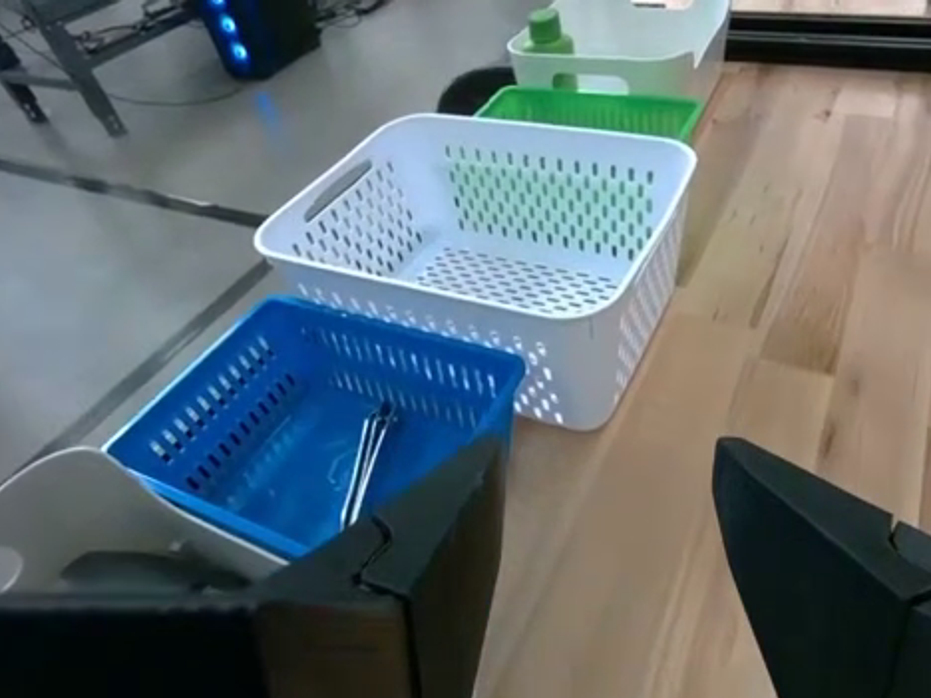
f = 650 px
What distance is the green bottle at (546, 30) from the robot's fingertips?
(A) 17.8 cm
(B) 11.4 cm
(C) 27.9 cm
(D) 43.7 cm
Answer: (D) 43.7 cm
